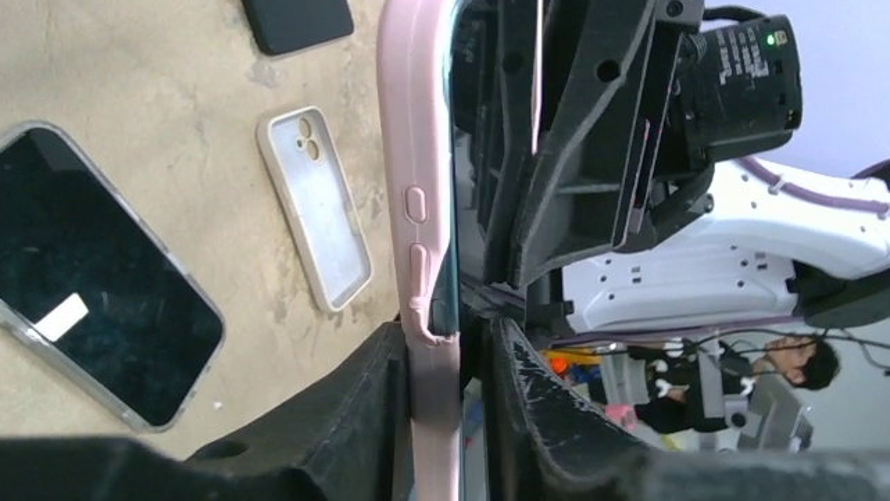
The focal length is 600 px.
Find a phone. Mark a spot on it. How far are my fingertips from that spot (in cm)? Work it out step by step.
Where the fingertips would meet: at (449, 331), depth: about 14.8 cm
Phone: at (20, 228), depth: about 24.5 cm
Forward = object depth - fingertip depth = 24.5 - 14.8 = 9.7 cm
Right of the fingertips: about -18.3 cm
Down from the fingertips: about -2.6 cm
Distance = sqrt(forward^2 + right^2 + down^2) = sqrt(9.7^2 + (-18.3)^2 + (-2.6)^2) = 20.9 cm
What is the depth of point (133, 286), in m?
0.292
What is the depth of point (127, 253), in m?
0.291
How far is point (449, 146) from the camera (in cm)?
10.3
